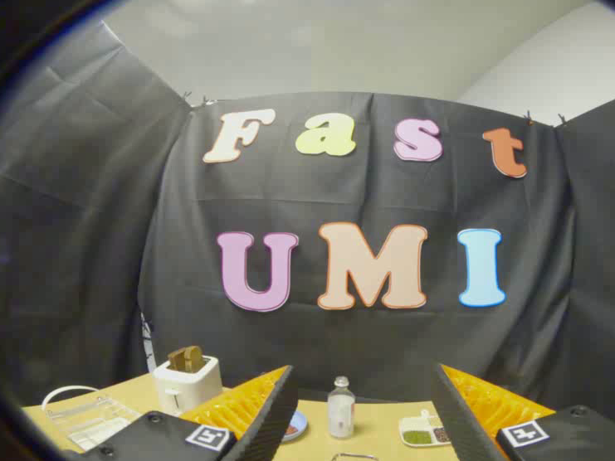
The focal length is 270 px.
Operator: how far away is the small square black-and-white marker at (208, 437) from the camera in this shot
In centimeters, please. Round it. Say it as you would aloud.
Robot: six centimetres
Operator: Give me the range from the camera to pixel (310, 372). In centimeters, please. Round it. Say it as you would aloud.
Robot: seventy-eight centimetres
Operator: Give the depth of pixel (407, 426) relative to the camera. In centimeters, please. Round it. Say it as you would aloud.
Robot: forty-seven centimetres
Operator: what is distance of pixel (470, 281) to the camera
In centimeters, please. Round it. Say it as you would aloud.
Robot: seventy-six centimetres
